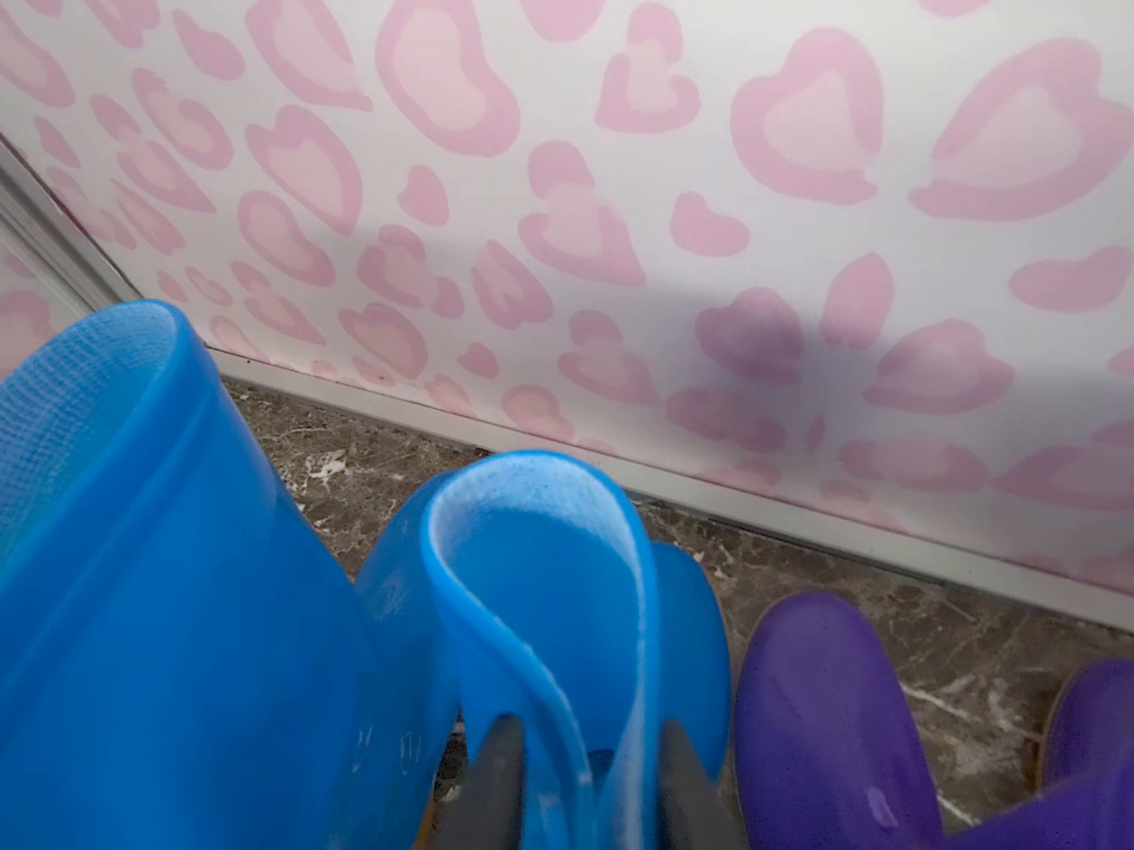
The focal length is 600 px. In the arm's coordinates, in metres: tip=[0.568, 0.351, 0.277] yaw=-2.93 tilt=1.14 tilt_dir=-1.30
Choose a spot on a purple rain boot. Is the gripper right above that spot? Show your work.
Purple rain boot: at (836, 791)
Where the gripper would land: (583, 753)
Offset right in the image: about 0.083 m
Offset up in the image: about 0.024 m (as if seen from straight overhead; perspective puts the point's pixel below the landing spot)
Image right, in the arm's axes = (cos(yaw), sin(yaw)) = (cos(-2.93), sin(-2.93)) = (-0.978, -0.210)
Image up, in the arm's axes = (-sin(yaw), cos(yaw)) = (0.210, -0.978)
Move = offset right * image right + offset up * image up = 0.083 * (-0.978, -0.210) + 0.024 * (0.210, -0.978) = (-0.076, -0.041) m
Goal = tip + move = (0.568, 0.351) + (-0.076, -0.041) = (0.492, 0.310) m
Length of the move = sqrt((-0.076)^2 + (-0.041)^2) = 0.086 m
Lined up (within 0.02 m)? 0.086 >= 0.02, so no
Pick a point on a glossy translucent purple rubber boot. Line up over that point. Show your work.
Glossy translucent purple rubber boot: at (1119, 700)
Where the gripper would land: (583, 753)
Offset right in the image: about 0.221 m
Offset up in the image: about 0.059 m
Image right, in the arm's axes = (cos(yaw), sin(yaw)) = (cos(-2.93), sin(-2.93)) = (-0.978, -0.210)
Image up, in the arm's axes = (-sin(yaw), cos(yaw)) = (0.210, -0.978)
Move = offset right * image right + offset up * image up = 0.221 * (-0.978, -0.210) + 0.059 * (0.210, -0.978) = (-0.204, -0.104) m
Goal = tip + move = (0.568, 0.351) + (-0.204, -0.104) = (0.364, 0.247) m
Length of the move = sqrt((-0.204)^2 + (-0.104)^2) = 0.229 m
Lined up already (within 0.02 m)? 0.229 >= 0.02, so no
